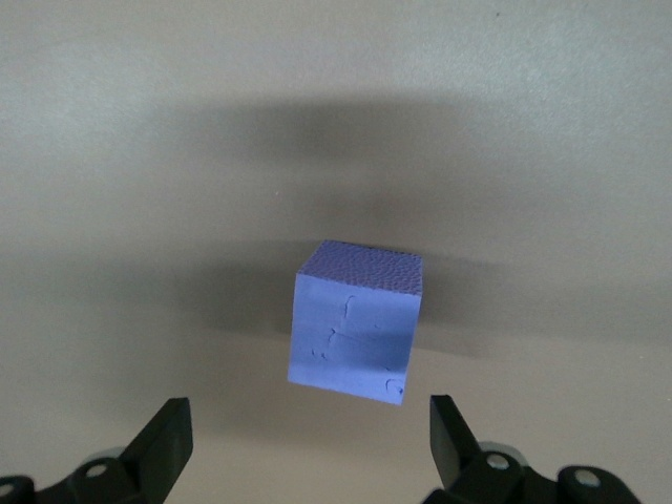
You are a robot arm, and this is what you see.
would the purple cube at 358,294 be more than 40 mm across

yes

